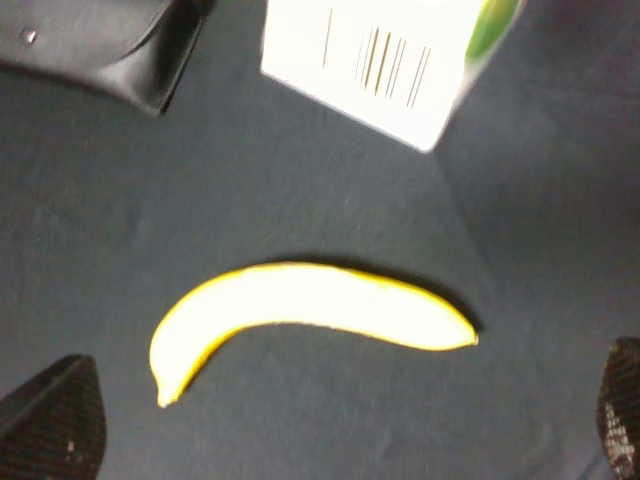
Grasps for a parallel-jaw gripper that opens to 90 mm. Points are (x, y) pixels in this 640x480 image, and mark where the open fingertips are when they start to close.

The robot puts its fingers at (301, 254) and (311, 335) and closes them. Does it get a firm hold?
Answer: Yes

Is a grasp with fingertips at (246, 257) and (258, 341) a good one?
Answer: Yes

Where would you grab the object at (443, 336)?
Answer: [[288, 245], [309, 344]]

